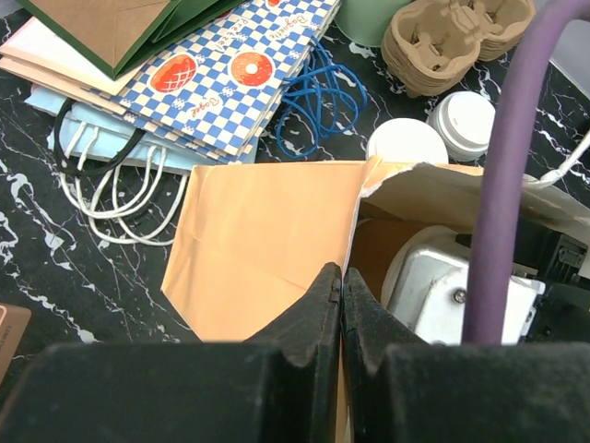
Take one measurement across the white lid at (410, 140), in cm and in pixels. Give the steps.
Physical span ≈ 7.8 cm
Endpoints: (370, 139), (443, 141)
Apparent span = √((443 − 370)² + (141 − 139)²) = 73 px
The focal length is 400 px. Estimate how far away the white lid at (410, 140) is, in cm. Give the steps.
Distance from the camera = focal length × physical span ÷ apparent span = 400 × 7.8 ÷ 73 = 42.7 cm
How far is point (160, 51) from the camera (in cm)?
41.5
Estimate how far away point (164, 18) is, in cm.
39.2
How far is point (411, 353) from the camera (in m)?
0.034
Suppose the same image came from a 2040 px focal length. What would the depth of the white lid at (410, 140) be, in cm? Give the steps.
Distance from the camera = focal length × physical span ÷ apparent span = 2040 × 7.8 ÷ 73 = 218.0 cm
